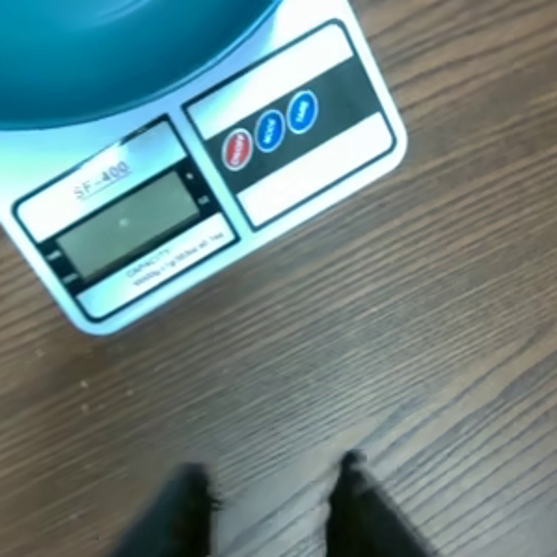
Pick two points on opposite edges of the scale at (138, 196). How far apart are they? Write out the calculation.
Actual span: about 15.2 cm
Edge pixels: (11, 236), (376, 66)
Span in pixels = sqrt((376 - 11)^2 + (236 - 66)^2) = 403 px
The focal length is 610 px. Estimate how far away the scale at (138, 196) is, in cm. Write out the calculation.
Depth = focal length * actual span / span in pixels = 610 * 15.2 / 403 = 23.0 cm
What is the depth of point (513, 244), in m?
0.271
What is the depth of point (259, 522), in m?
0.278
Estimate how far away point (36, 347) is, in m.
0.251
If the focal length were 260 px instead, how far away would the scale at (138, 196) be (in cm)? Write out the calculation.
Depth = focal length * actual span / span in pixels = 260 * 15.2 / 403 = 9.8 cm
